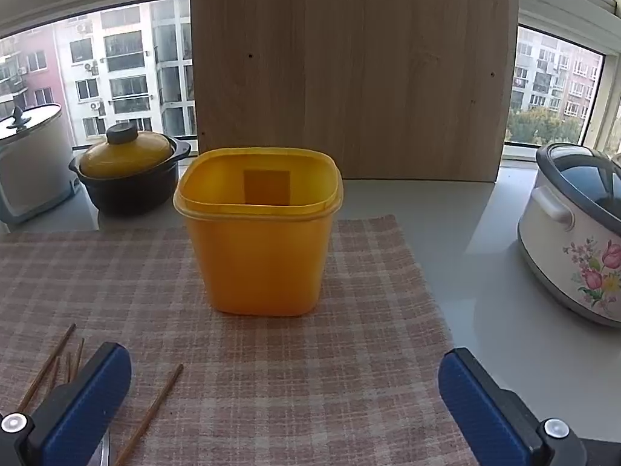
Q: Determine which object is narrower in real life: the wooden board located at 370,52 or the yellow-lidded pot located at 129,150.
A: The yellow-lidded pot
Q: To place the wooden board located at 370,52 at the yellow bin located at 256,208, which direction across the image would it travel, left or right?
A: Left
Q: For moving the wooden board located at 370,52 to the yellow bin located at 256,208, state the direction in the image: up or down.
A: Down
Q: Where is the yellow-lidded pot located at 129,150 vertically in the frame compared to the wooden board located at 370,52, up or down?
A: Down
Q: Which side of the image would the yellow bin located at 256,208 move toward on its way to the yellow-lidded pot located at 129,150, the left or the right?
A: Left
Q: Quick check: is the yellow bin located at 256,208 too wide for fingers that open to 200 millimetres? (yes/no)
A: No
Q: The yellow-lidded pot located at 129,150 is where the yellow bin located at 256,208 needs to go. Does it have to move closer to the camera or farther from the camera?
A: Farther
